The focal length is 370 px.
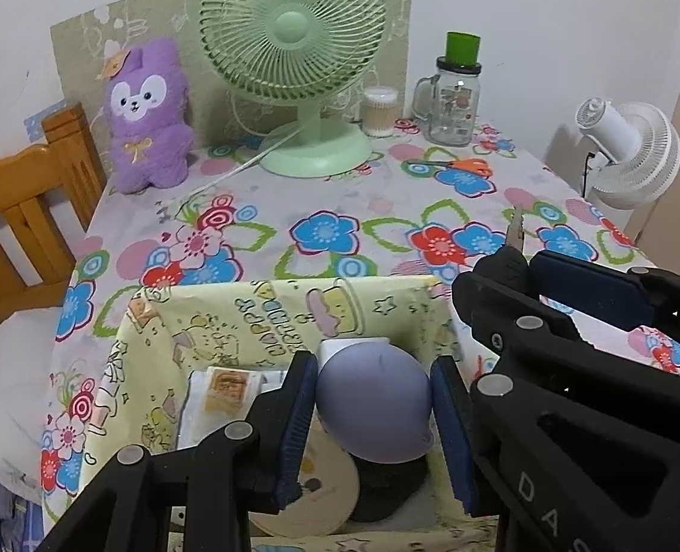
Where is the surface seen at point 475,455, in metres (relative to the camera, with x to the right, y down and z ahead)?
(0.026, 0.036, 0.064)

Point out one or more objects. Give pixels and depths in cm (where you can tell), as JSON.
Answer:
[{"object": "white fan", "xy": [630, 155], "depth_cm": 61.0}, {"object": "yellow cartoon-print box", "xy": [223, 322], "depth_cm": 22.8}, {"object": "purple plush", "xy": [148, 113], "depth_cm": 41.7}, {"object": "green fan", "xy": [295, 47], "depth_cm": 32.4}, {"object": "glass jar mug", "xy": [454, 101]}, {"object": "round cream disc", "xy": [316, 499], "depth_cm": 18.3}]

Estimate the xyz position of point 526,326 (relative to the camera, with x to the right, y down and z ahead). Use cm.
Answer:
(4.6, 1.3, 8.2)

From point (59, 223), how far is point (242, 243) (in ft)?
1.522

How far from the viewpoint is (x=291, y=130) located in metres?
0.521

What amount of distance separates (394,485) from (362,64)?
40.9 cm

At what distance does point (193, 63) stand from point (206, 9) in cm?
20.1

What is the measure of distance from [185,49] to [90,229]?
11.81 inches

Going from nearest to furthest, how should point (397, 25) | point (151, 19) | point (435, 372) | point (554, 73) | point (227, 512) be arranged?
point (227, 512) → point (435, 372) → point (151, 19) → point (397, 25) → point (554, 73)

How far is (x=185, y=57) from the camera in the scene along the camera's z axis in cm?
45.6

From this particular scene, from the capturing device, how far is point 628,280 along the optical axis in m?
0.091

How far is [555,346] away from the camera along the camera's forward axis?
70 millimetres

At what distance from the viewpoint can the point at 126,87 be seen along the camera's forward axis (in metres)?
0.403

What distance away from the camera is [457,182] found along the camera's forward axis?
47.3 centimetres

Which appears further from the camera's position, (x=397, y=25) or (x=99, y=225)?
(x=397, y=25)

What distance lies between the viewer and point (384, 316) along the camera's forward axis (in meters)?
0.231

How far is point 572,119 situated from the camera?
2.468 feet

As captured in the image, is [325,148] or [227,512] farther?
[325,148]
